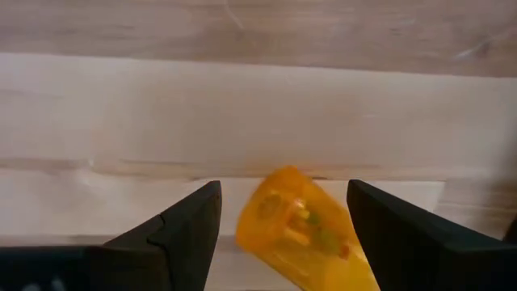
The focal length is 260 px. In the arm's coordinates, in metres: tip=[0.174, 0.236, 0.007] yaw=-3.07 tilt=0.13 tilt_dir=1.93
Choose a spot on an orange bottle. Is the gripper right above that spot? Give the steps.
Orange bottle: pixel (303, 226)
Where the gripper would land: (286, 173)
Gap right in the image: about 0.008 m
Gap up in the image: about -0.021 m
Image right, in the arm's axes = (cos(yaw), sin(yaw)) = (cos(-3.07), sin(-3.07)) = (-0.997, -0.072)
Image up, in the arm's axes = (-sin(yaw), cos(yaw)) = (0.072, -0.997)
Move = gap right * image right + gap up * image up = 0.008 * (-0.997, -0.072) + (-0.021) * (0.072, -0.997) = (-0.009, 0.020) m
Goal = tip + move = (0.174, 0.236) + (-0.009, 0.020) = (0.165, 0.256) m
Distance to move = sqrt((-0.009)^2 + 0.020^2) = 0.022 m
Lined up (within 0.02 m)? 0.022 >= 0.02, so no
